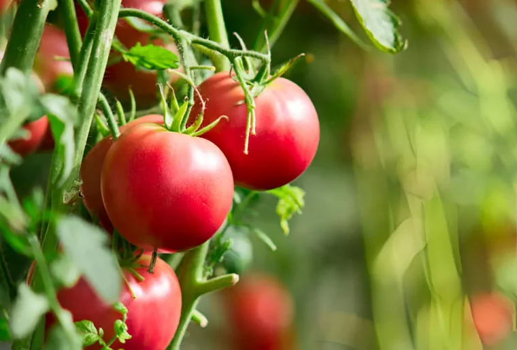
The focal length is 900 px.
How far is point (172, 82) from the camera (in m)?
0.62
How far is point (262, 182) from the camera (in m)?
0.55
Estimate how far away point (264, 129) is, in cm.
54.6
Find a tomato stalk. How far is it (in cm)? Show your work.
Location: (195, 288)
Edge pixels: (175, 349), (209, 240)
Apparent span = sqrt((209 - 175)**2 + (349 - 240)**2) = 114 px
True span ~ 7.9 cm
Distance = focal length * true span / apparent span = 900 * 7.9 / 114 = 62.4 cm
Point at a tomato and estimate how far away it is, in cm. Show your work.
Location: (166, 188)
Edge pixels: (105, 161), (226, 216)
Apparent span = sqrt((226 - 105)**2 + (216 - 161)**2) = 133 px
True span ~ 7.4 cm
Distance = focal length * true span / apparent span = 900 * 7.4 / 133 = 50.1 cm
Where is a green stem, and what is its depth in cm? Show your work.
Location: (192, 37)
Edge pixels: (121, 11), (268, 62)
Apparent span = sqrt((268 - 121)**2 + (62 - 11)**2) = 156 px
True span ~ 9.0 cm
Distance = focal length * true span / apparent span = 900 * 9.0 / 156 = 51.9 cm
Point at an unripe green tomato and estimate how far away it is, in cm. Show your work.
Location: (237, 251)
Edge pixels: (237, 274), (239, 227)
Apparent span = sqrt((239 - 237)**2 + (274 - 227)**2) = 47 px
True span ~ 3.5 cm
Distance = focal length * true span / apparent span = 900 * 3.5 / 47 = 67.0 cm
